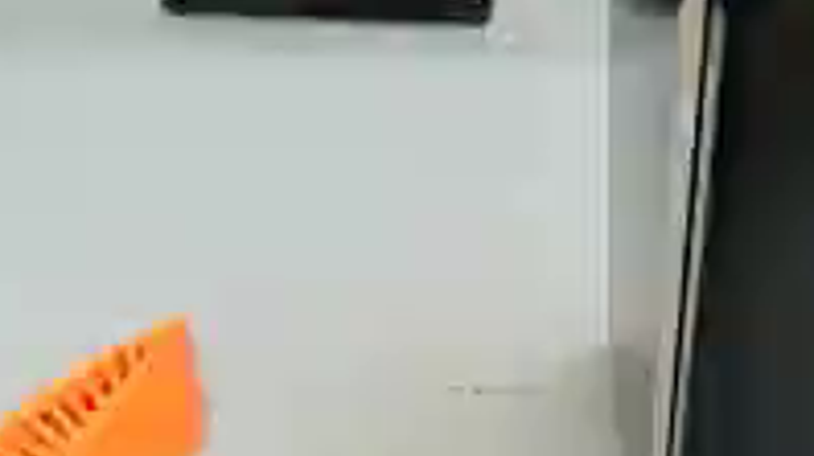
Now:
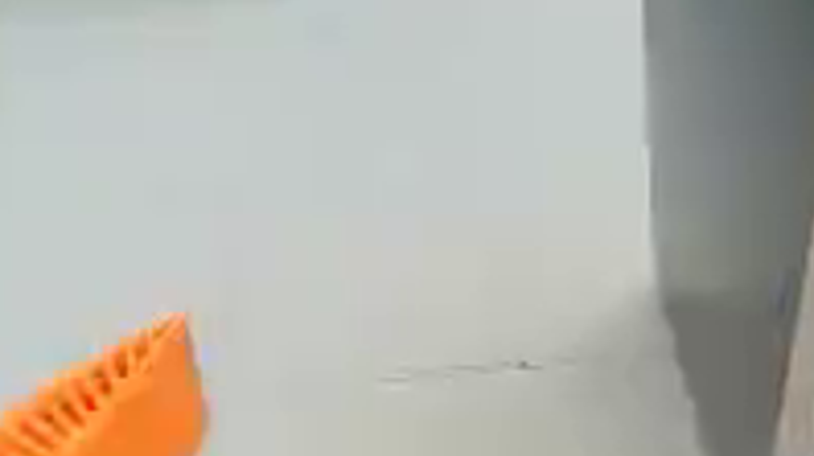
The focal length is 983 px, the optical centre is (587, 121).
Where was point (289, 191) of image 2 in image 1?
[305, 221]
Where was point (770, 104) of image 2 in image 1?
[656, 125]
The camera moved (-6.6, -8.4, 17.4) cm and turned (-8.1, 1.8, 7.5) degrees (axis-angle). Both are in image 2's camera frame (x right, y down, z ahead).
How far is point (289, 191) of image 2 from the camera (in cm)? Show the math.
Same point in image 1: (305, 221)
Lens distortion: small
Without the rotation = (305, 221) rotated by (8.1, -1.8, -7.5) degrees = (280, 120)
Parallax in y = 120 - 191 = -71 px
Pixels from centre = 120 - 121 = -1 px
Depth = (focal length · move down - pixels from centre · move ahead) / parallax = (983 · (-8.4) - (-1) · 17.4) / (-71) = (-8257.2 - (-17.4)) / (-71) = -8239.8 / (-71) = 116.1 cm
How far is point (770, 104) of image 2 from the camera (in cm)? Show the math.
Same point in image 1: (656, 125)
Lens distortion: small
Without the rotation = (656, 125) rotated by (8.1, -1.8, -7.5) degrees = (616, -21)
Parallax in x = 616 - 770 = -154 px
Pixels from centre = 616 - 587 = 29 px
Depth = (focal length · move right - pixels from centre · move ahead) / parallax = (983 · (-6.6) - 29 · 17.4) / (-154) = (-6487.8 - 504.6) / (-154) = -6992.4 / (-154) = 45.4 cm
